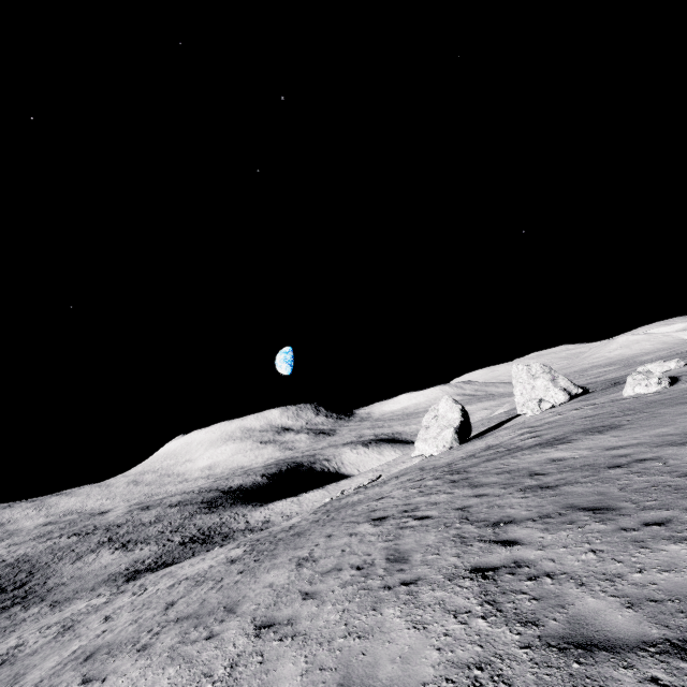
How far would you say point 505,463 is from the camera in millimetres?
13758

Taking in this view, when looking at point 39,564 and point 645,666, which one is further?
point 39,564

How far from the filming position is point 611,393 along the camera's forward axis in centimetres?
2589

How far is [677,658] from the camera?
3.12m

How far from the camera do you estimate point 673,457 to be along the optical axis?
8.23 metres

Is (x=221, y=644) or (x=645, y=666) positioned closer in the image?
(x=645, y=666)

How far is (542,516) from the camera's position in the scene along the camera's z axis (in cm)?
720

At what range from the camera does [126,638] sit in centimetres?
906

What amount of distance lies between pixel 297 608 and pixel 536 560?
14.7 ft

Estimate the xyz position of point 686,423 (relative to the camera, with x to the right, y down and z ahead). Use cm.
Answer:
(1087, 254, 1089)

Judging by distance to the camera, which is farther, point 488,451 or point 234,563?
point 488,451

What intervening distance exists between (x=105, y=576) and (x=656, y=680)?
65.2 m

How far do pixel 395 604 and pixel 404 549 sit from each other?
254cm

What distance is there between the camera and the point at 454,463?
813 inches

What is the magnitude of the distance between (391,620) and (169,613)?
27.3 ft

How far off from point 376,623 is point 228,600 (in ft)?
18.4

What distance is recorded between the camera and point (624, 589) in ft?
13.9

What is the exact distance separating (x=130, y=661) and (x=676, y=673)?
9.23 metres

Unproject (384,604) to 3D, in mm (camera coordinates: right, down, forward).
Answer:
(681, 4310, 5664)

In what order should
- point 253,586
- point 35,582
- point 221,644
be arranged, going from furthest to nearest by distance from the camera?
1. point 35,582
2. point 253,586
3. point 221,644

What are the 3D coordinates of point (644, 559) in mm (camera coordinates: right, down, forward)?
(4095, 2942, 4672)

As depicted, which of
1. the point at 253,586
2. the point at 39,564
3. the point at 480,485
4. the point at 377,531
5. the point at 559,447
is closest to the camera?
the point at 253,586

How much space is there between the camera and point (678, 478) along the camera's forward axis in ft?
22.9
